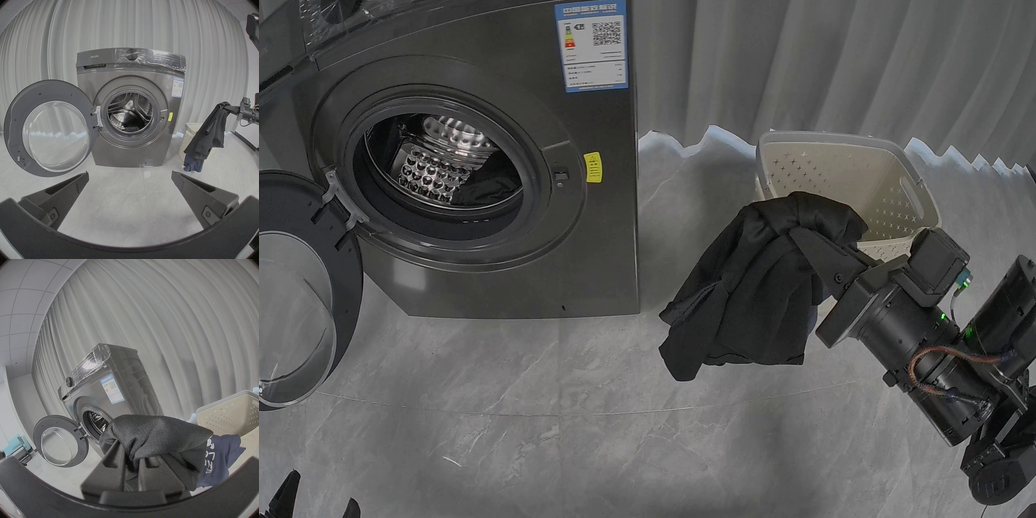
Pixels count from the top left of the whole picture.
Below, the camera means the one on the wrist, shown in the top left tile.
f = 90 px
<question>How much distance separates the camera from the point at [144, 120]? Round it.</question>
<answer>84 centimetres</answer>
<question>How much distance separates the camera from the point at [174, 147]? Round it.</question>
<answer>99 centimetres</answer>
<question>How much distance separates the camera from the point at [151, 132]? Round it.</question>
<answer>56 centimetres</answer>
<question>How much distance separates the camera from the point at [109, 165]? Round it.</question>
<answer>70 centimetres</answer>
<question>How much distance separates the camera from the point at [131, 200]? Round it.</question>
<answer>48 centimetres</answer>
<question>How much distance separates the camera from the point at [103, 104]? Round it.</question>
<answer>47 centimetres</answer>
